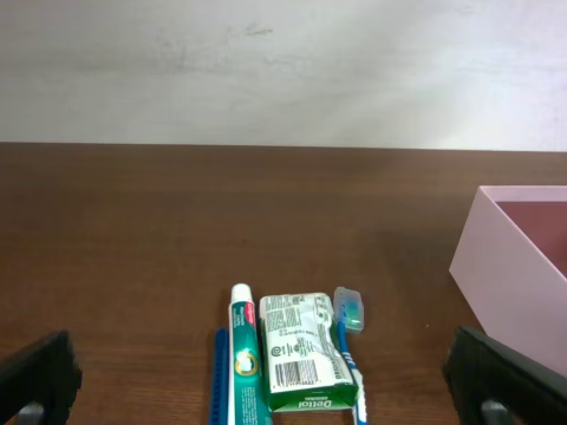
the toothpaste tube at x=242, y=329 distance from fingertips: 19.5 centimeters
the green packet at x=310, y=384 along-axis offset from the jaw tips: 9.3 centimeters
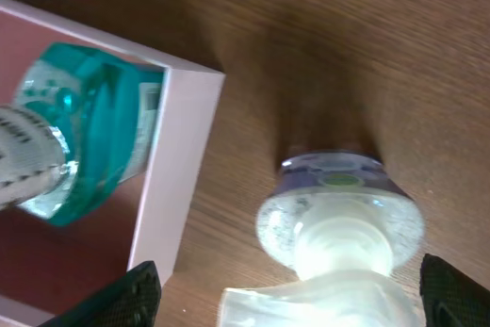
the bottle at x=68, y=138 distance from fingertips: 9.1 centimeters
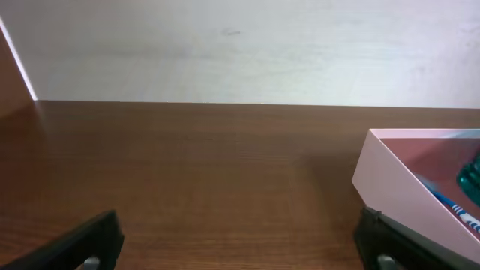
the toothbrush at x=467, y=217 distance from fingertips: 35.0 centimeters
